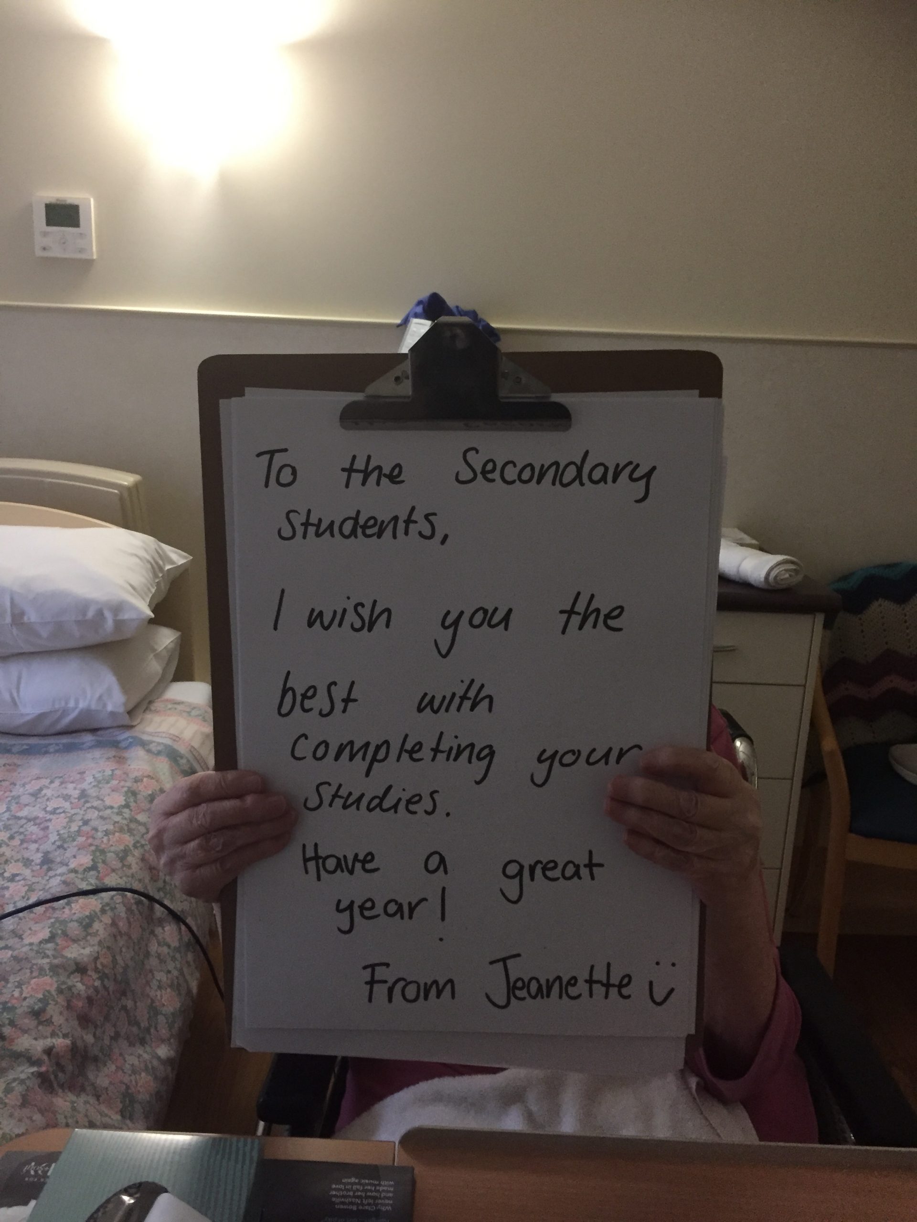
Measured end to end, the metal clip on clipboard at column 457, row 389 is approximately 9 centimeters.
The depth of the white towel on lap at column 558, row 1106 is 55 centimeters.
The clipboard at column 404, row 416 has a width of 24 centimeters.
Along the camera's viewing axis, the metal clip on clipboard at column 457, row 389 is 42 centimeters out.
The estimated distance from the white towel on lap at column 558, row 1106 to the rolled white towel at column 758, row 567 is 75 centimeters.
